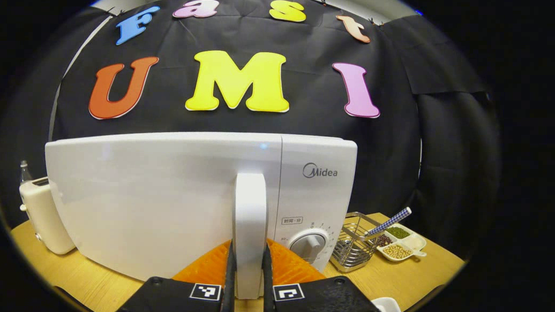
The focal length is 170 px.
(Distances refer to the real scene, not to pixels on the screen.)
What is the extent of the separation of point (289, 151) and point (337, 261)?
25.5cm

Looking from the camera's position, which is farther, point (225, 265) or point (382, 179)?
point (382, 179)

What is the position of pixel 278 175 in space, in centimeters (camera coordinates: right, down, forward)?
(0.1, 1.6, 12.4)

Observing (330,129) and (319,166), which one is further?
(330,129)

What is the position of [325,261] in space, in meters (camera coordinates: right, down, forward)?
(0.057, 0.126, 0.146)

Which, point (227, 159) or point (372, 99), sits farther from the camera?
point (372, 99)

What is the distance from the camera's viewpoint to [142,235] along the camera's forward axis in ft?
0.348

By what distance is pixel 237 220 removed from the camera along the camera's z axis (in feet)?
0.321

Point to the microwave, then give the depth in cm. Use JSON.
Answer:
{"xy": [154, 202], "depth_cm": 10.7}

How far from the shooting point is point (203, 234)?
0.117 metres

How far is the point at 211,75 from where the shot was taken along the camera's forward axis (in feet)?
1.586

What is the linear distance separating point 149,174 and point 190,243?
76 millimetres

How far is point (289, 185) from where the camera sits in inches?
5.01

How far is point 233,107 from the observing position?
0.498 meters

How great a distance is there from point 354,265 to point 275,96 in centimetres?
54.7

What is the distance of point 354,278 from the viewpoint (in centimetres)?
19.2

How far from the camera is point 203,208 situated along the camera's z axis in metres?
0.116

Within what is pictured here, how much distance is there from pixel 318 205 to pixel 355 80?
65.3cm
